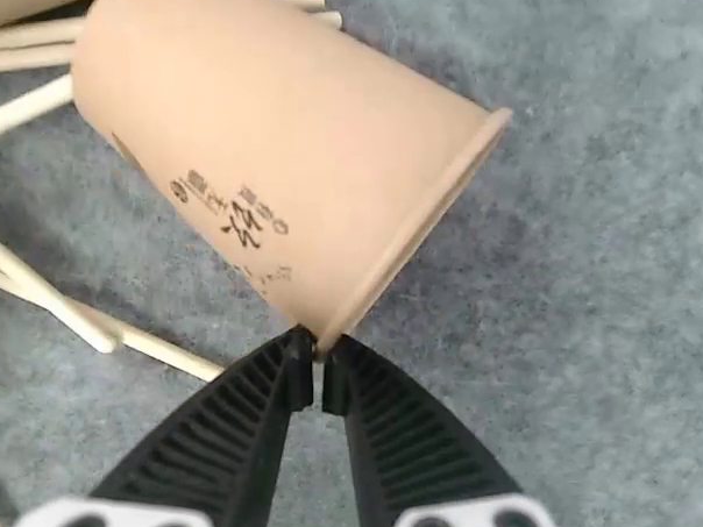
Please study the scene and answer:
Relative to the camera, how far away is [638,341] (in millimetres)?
176

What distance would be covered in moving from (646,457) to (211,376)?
14.4cm

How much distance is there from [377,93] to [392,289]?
0.07 m

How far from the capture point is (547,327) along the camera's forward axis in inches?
6.83

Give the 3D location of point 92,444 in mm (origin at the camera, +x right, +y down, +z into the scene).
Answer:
(-80, 56, 161)

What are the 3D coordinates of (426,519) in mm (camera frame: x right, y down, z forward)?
(10, 35, 74)

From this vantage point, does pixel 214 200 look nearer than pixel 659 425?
Yes

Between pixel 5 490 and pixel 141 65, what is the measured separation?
0.13 meters

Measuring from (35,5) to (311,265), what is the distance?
0.11 metres

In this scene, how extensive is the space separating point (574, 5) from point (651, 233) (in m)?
0.08

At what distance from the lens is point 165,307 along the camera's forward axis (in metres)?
0.16

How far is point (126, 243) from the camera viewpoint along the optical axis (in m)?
0.16

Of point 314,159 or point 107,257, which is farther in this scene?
point 107,257

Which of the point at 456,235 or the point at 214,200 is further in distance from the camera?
the point at 456,235

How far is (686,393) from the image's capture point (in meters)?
0.18

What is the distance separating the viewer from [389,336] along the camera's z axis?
169 millimetres

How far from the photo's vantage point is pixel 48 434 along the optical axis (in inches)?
6.30

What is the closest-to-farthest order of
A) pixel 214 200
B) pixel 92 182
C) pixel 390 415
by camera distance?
pixel 390 415, pixel 214 200, pixel 92 182

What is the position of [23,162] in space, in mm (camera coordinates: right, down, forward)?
(-100, -31, 158)

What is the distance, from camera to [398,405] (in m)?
0.10

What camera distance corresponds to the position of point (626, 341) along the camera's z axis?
6.93 inches

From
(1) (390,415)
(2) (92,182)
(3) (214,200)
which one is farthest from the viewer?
(2) (92,182)

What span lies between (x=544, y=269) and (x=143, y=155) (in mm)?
126
